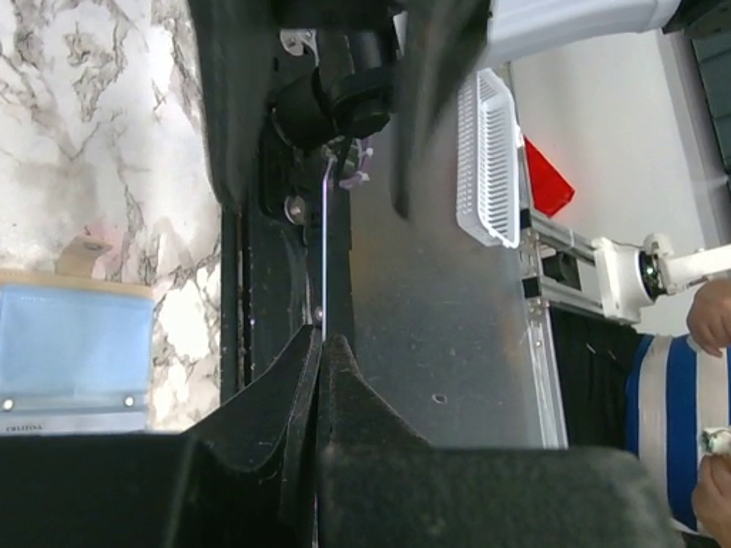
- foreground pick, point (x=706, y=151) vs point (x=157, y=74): point (x=157, y=74)
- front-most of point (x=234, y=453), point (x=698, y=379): point (x=234, y=453)
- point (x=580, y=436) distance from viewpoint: 93.5 centimeters
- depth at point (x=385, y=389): 55.8 centimeters
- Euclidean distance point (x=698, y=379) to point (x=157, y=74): 99.0 centimeters
